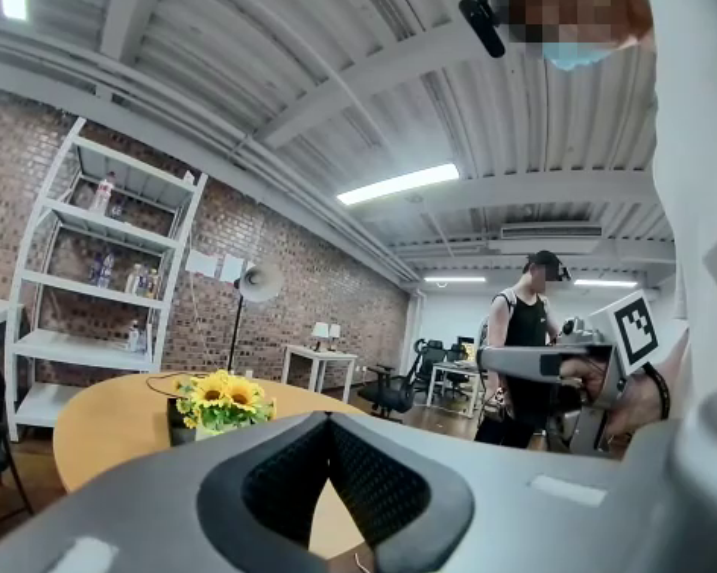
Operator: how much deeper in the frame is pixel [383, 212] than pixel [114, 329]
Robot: 6.2 ft.
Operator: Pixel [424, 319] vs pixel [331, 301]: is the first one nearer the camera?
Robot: No.
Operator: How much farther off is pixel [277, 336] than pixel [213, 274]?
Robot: 2.3 ft.
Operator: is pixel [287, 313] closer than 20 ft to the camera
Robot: Yes.
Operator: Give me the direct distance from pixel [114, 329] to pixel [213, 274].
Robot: 3.5 ft.
